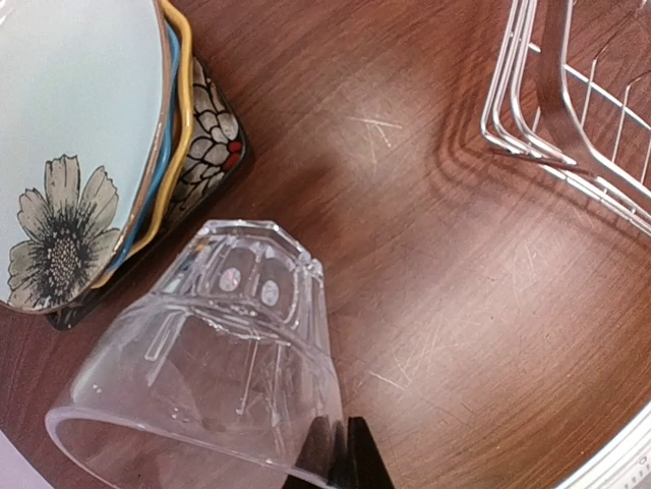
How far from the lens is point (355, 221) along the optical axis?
187mm

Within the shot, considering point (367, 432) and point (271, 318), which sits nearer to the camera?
point (367, 432)

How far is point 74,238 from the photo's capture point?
0.444ft

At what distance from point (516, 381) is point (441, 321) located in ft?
0.254

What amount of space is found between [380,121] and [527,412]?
0.224 meters

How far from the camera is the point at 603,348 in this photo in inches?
7.75

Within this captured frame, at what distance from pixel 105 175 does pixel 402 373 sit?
198 millimetres

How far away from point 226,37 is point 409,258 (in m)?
0.170

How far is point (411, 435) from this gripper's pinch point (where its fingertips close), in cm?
14.9

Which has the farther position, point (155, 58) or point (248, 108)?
point (248, 108)

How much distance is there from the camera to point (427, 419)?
209 mm

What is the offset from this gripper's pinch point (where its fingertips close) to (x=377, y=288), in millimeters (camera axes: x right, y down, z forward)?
(24, -34, 100)

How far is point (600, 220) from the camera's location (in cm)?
18.1

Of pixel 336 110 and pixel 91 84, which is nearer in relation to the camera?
pixel 91 84

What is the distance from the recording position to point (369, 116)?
17.6cm

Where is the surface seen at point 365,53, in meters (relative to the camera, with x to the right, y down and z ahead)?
(0.018, -0.113, 0.169)

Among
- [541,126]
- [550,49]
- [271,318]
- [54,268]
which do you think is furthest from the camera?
[541,126]

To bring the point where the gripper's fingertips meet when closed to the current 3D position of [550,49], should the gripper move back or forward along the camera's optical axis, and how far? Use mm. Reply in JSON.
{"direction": "back", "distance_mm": 24}

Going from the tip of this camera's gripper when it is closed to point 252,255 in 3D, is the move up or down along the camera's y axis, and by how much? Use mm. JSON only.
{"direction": "up", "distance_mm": 53}

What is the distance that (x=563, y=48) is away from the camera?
0.208ft

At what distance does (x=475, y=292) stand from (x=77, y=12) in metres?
0.270

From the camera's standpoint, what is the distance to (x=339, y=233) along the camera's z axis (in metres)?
0.188

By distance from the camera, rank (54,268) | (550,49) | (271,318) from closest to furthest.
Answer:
(550,49) < (271,318) < (54,268)

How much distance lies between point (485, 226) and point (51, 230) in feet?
0.788

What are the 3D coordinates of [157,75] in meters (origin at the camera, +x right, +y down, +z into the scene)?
(-0.072, -0.072, 0.113)

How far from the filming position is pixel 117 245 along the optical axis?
124 millimetres

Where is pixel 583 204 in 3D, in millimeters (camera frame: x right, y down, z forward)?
(161, -33, 179)
